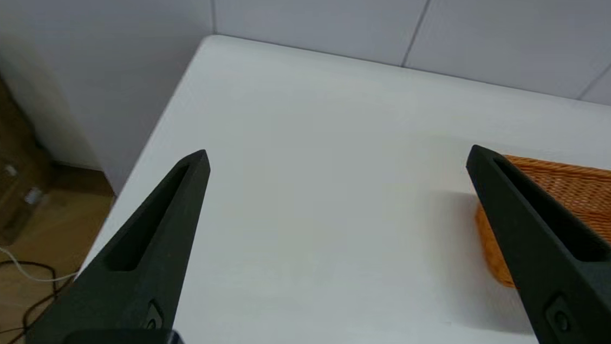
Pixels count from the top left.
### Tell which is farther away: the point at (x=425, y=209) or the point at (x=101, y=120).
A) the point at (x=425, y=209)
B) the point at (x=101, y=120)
B

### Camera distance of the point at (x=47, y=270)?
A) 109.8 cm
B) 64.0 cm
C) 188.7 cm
A

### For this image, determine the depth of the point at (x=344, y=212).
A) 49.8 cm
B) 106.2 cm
A

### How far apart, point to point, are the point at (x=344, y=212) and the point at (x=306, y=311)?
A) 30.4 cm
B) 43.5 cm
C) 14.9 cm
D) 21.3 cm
C

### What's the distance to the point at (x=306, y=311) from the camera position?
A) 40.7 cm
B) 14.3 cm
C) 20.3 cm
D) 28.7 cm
A

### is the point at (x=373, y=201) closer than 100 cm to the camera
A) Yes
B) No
A

